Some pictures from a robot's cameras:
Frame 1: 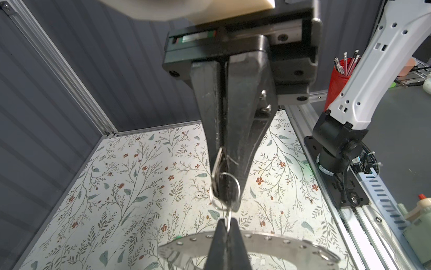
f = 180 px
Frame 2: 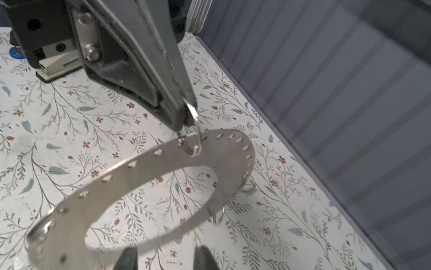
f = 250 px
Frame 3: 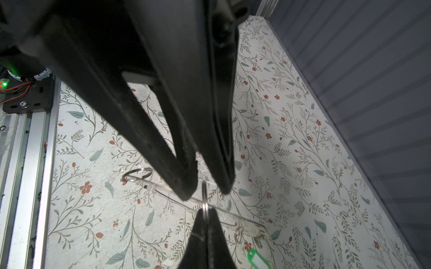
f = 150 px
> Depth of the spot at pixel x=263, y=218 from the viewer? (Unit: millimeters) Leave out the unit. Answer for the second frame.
482
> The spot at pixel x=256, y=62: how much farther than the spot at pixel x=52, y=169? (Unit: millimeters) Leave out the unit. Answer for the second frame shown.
367
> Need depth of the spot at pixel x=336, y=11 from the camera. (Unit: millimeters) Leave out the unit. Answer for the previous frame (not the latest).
557
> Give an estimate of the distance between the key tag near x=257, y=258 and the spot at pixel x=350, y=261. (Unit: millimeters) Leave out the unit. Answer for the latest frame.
215
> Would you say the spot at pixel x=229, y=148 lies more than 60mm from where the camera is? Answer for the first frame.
Yep
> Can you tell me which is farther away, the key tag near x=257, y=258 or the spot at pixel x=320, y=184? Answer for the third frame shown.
spot at pixel x=320, y=184
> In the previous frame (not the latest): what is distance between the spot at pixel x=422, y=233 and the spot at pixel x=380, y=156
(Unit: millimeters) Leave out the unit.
133
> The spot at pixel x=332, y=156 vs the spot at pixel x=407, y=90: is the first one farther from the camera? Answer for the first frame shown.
Nope
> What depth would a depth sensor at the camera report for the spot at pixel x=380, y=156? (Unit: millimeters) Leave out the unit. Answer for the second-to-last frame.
552
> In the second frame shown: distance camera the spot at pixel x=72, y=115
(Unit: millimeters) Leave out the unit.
434
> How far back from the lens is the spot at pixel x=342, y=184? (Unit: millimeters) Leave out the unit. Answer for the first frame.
380
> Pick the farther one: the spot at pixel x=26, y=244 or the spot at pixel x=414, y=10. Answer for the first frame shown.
spot at pixel x=26, y=244
